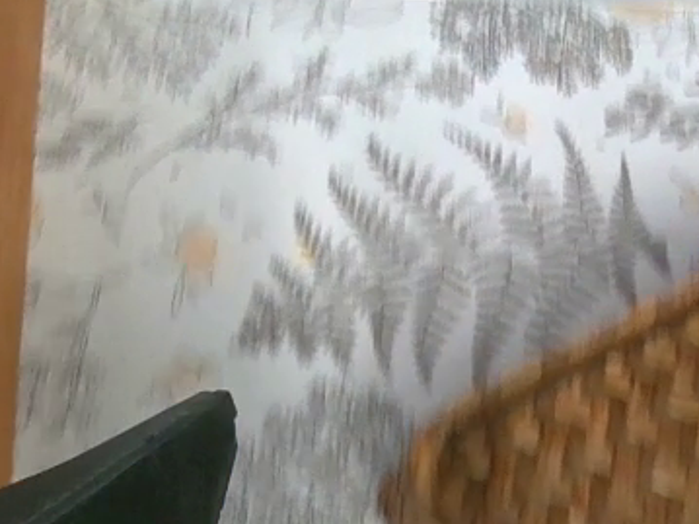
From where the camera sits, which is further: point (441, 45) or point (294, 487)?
point (441, 45)

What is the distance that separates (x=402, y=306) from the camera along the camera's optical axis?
0.28 metres

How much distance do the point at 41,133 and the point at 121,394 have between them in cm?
9.3

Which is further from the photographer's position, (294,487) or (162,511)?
(294,487)

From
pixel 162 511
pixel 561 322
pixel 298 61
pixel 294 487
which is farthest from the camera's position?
pixel 298 61

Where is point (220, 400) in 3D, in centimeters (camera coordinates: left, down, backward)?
(2.1, 2.4, -14.6)

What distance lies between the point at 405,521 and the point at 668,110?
0.19m

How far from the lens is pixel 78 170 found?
0.964ft

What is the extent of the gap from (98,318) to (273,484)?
2.98 inches

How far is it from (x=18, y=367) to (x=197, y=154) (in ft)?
0.29

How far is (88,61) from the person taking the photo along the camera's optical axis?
309mm

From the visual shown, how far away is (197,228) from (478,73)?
11.7cm

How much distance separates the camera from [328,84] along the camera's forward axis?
310mm

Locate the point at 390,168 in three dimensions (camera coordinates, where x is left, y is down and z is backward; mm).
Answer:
(-16, -33, -299)

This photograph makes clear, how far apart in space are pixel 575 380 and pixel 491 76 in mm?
120

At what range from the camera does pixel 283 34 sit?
1.038 ft

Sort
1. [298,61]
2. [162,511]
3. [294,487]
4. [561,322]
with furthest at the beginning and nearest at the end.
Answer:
[298,61] > [561,322] > [294,487] > [162,511]

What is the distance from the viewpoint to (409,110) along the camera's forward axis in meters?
0.31

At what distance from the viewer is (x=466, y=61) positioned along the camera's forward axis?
31.6 centimetres

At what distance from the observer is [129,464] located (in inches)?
4.34

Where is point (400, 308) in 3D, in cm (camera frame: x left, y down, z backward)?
(-1.8, 1.6, -28.1)

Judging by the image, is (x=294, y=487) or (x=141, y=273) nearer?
(x=294, y=487)

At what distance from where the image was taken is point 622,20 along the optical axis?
12.83 inches
